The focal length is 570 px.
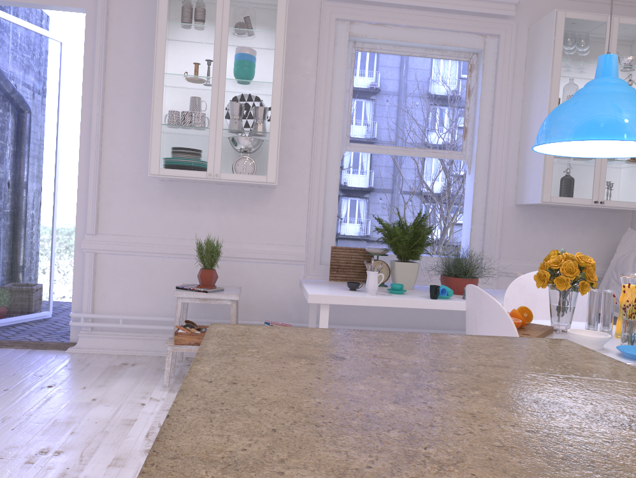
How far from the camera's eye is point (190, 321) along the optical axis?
3.47m

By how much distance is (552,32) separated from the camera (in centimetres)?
383

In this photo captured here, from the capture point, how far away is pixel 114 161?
395cm

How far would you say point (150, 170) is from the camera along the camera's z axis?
359cm

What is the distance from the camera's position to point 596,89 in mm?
2343

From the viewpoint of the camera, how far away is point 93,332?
3979 millimetres

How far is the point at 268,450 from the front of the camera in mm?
467

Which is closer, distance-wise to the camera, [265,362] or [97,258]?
[265,362]

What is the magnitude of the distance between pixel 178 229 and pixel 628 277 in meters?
2.85

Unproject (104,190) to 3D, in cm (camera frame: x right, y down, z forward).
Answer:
(-150, -34, 395)

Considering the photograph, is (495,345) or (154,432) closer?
(495,345)

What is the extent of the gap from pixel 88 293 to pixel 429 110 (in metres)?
2.83

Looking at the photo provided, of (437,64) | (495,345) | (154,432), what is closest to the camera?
(495,345)

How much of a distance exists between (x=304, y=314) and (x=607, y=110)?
2.50 meters

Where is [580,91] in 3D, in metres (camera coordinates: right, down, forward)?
(1.12, -0.63, 2.41)

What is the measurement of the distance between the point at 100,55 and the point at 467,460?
4055mm

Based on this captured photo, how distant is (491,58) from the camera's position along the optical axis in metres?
4.22

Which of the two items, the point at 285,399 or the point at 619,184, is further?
the point at 619,184

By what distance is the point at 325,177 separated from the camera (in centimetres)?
414

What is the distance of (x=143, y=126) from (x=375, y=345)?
3478mm

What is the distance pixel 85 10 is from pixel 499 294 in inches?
136

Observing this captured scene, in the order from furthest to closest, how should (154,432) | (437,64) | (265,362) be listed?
1. (437,64)
2. (154,432)
3. (265,362)

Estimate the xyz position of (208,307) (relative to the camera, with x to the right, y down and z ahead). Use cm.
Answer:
(-79, 49, 406)
